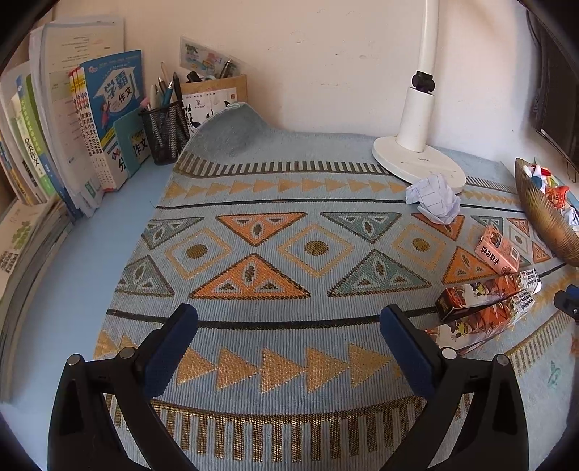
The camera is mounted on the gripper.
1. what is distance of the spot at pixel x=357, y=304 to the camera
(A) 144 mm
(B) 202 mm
(A) 144 mm
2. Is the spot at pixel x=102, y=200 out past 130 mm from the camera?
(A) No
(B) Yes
(B) Yes
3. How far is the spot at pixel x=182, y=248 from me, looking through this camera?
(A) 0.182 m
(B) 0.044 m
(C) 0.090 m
(A) 0.182 m
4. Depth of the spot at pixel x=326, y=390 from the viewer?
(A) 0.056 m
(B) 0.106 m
(B) 0.106 m
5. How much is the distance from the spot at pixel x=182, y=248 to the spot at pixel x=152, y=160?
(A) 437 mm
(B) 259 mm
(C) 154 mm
(B) 259 mm
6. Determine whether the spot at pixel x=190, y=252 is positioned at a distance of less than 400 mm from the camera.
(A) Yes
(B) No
(A) Yes
